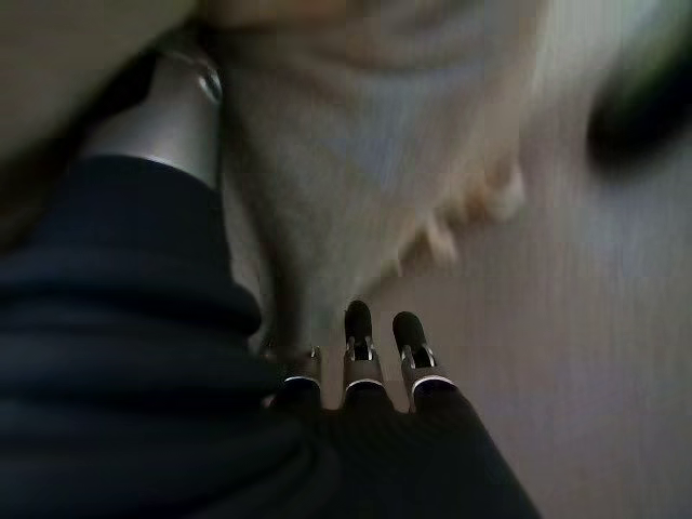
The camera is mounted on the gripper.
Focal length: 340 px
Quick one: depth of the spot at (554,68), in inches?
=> about 11.3 in
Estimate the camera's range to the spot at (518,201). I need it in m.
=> about 0.302 m
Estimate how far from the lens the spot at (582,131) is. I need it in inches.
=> about 11.3 in
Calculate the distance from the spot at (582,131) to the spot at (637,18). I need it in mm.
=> about 87 mm
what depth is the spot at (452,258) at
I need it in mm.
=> about 329 mm
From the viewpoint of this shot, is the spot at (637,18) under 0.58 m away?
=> yes
